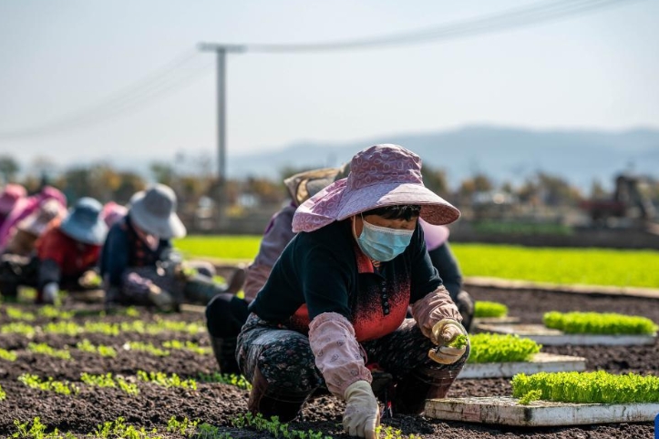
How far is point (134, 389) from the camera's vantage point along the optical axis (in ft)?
19.9

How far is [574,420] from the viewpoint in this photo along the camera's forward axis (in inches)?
189

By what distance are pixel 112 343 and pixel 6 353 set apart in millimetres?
1011

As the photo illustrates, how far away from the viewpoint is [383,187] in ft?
15.0

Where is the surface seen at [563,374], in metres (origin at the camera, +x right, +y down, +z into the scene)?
(1.16, 0.77, 5.11)

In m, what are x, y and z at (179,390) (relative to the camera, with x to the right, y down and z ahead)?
(-0.87, 0.99, 6.03)

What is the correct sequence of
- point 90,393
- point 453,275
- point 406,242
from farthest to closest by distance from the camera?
1. point 453,275
2. point 90,393
3. point 406,242

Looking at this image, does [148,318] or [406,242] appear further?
[148,318]

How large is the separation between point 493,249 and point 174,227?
1736 cm

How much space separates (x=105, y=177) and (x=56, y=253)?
68.4 m

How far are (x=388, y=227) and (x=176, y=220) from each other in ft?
22.9

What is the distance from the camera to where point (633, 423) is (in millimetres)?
4927

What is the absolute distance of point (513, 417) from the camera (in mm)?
4769

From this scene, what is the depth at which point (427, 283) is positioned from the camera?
4972mm

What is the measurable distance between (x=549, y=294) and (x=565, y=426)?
30.0ft

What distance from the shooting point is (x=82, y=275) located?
13.2 metres

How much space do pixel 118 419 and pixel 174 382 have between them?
1.32 m

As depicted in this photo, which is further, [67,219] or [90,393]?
[67,219]

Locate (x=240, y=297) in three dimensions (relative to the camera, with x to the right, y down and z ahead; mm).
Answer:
(-567, 495, 6600)

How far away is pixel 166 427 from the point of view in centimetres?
486

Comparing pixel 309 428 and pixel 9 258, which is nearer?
pixel 309 428

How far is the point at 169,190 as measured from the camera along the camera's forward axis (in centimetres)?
1134

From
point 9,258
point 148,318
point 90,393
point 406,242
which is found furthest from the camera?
point 9,258
